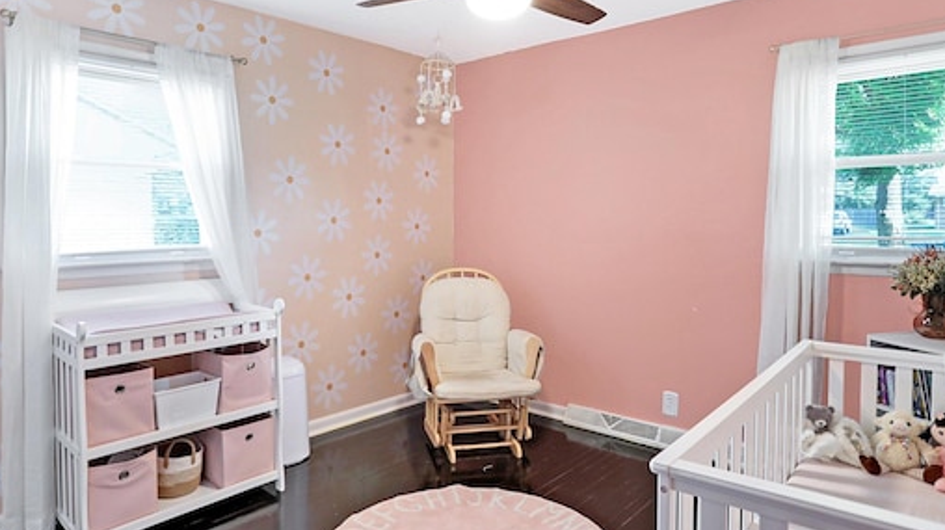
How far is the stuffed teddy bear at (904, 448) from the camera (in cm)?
202.0
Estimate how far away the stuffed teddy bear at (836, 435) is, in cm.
209.8
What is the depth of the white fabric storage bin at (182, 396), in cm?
258.1
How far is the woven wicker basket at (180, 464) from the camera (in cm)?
260.4
